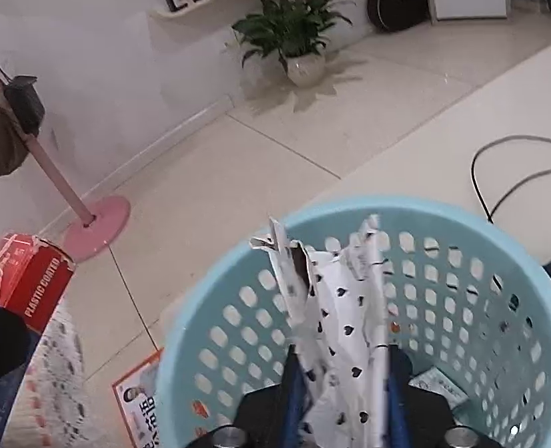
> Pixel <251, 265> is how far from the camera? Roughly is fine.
~0.3 m
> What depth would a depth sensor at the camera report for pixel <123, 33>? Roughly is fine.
~1.6 m
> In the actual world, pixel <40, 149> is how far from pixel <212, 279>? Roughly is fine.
~1.4 m
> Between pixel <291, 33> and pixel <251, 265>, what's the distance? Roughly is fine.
~1.6 m
